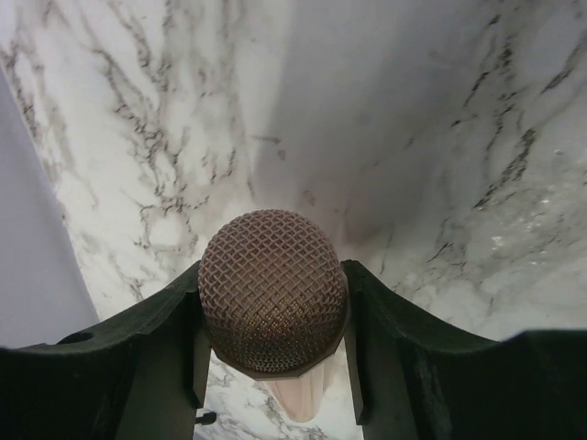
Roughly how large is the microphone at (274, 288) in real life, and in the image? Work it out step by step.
Real span: about 5.1 cm
Endpoints: (246, 374), (300, 215)
Apparent span = sqrt((300 - 246)^2 + (374 - 215)^2) = 168 px
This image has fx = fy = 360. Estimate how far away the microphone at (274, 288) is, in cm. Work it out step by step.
Distance = focal length * real span / apparent span = 360 * 5.1 / 168 = 10.9 cm
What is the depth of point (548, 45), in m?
0.083
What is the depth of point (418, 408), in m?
0.061
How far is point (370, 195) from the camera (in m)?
0.136
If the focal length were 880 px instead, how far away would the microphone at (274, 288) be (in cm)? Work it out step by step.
Distance = focal length * real span / apparent span = 880 * 5.1 / 168 = 26.7 cm
